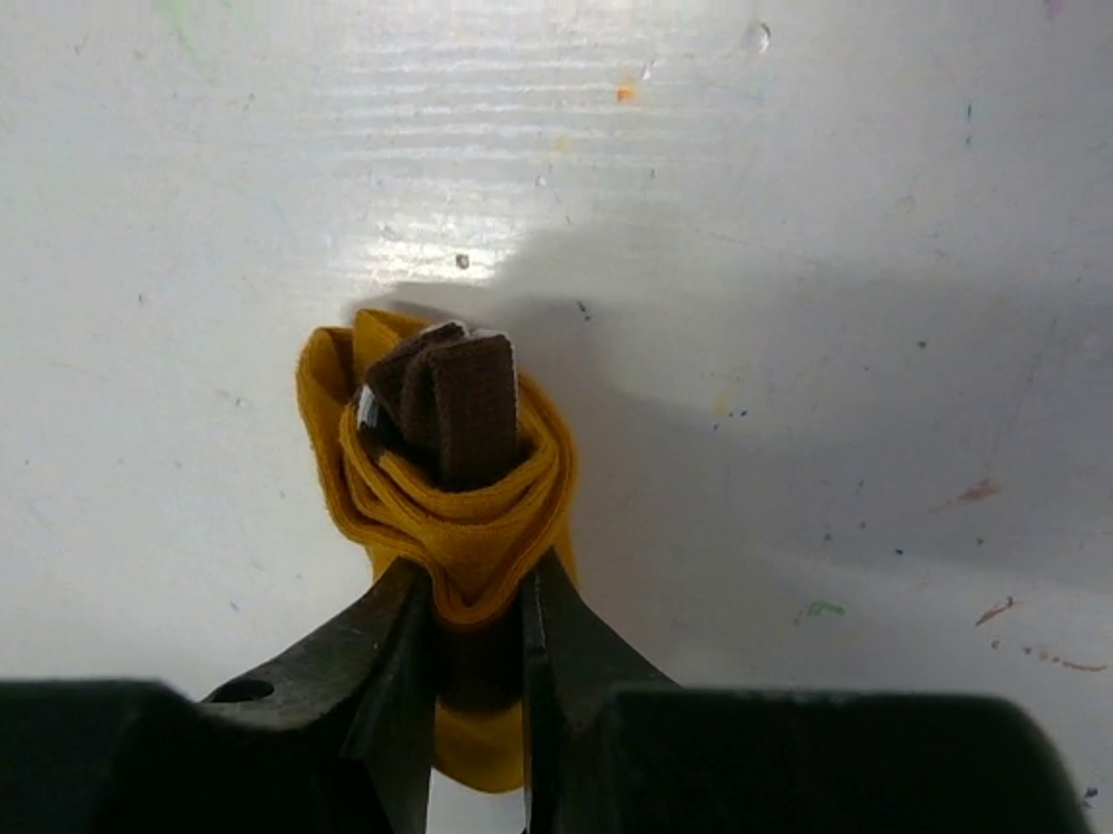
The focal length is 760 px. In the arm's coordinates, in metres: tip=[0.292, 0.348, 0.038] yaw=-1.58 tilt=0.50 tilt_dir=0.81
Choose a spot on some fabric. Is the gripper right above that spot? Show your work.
Fabric: at (480, 539)
Spot straight below the gripper: (530, 486)
Error right in the picture ≈ 0.009 m (measured parallel to the ground, though from here the point appears left of the landing spot)
Error up in the picture ≈ 0.019 m (measured parallel to the ground, though from here the point appears below the landing spot)
Picture right, in the arm's axes = (cos(yaw), sin(yaw)) = (cos(-1.58), sin(-1.58)) = (-0.009, -1.000)
Picture up, in the arm's axes = (-sin(yaw), cos(yaw)) = (1.000, -0.009)
Move = error right × picture right + error up × picture up = 0.009 × (-0.009, -1.000) + 0.019 × (1.000, -0.009) = (0.019, -0.009) m
Goal = tip + move = (0.292, 0.348) + (0.019, -0.009) = (0.311, 0.339) m
Length of the move = √(0.019² + (-0.009)²) = 0.021 m
Lined up (within 0.02 m)? 0.021 ≥ 0.02, so no
